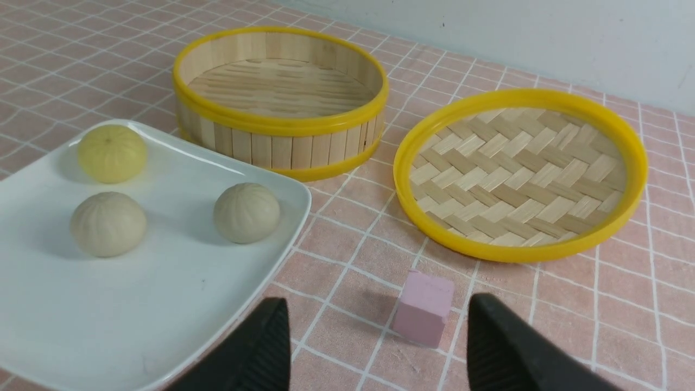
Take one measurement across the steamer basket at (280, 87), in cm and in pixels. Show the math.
True size ≈ 22.4 cm
Opposite edges: (176, 61), (382, 130)
Size in pixels = √((382 - 176)² + (130 - 61)²) = 217 px
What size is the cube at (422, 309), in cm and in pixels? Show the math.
True size ≈ 4.8 cm
Opposite edges: (413, 341), (433, 276)
Size in pixels = √((433 - 413)² + (341 - 276)²) = 68 px
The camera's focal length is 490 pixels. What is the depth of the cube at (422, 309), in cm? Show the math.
Depth = focal length × true size / size in pixels = 490 × 4.8 / 68 = 34.6 cm
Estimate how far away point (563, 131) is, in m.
0.495
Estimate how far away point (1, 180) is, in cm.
43.1
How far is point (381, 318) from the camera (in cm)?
36.3
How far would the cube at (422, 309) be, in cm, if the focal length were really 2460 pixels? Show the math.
Depth = focal length × true size / size in pixels = 2460 × 4.8 / 68 = 173.6 cm
